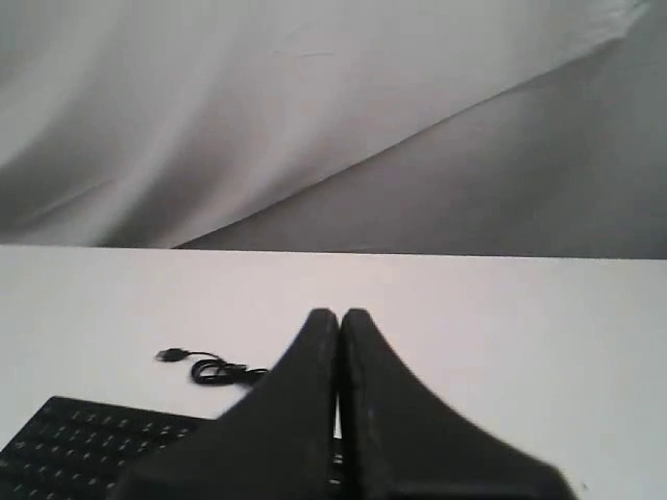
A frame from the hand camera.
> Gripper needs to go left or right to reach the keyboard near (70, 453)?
left
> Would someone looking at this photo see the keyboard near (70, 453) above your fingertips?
no
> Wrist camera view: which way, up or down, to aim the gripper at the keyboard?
down
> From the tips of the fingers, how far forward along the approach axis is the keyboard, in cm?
26.6
